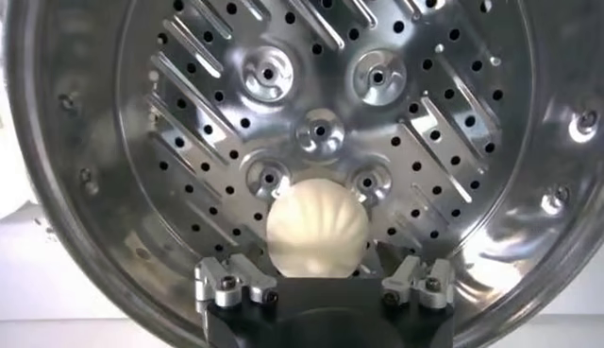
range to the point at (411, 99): 206 millimetres
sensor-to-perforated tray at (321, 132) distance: 217 millimetres
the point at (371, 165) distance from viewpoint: 223 millimetres
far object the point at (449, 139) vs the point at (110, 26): the point at (449, 139)
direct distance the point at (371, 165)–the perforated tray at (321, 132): 43 millimetres
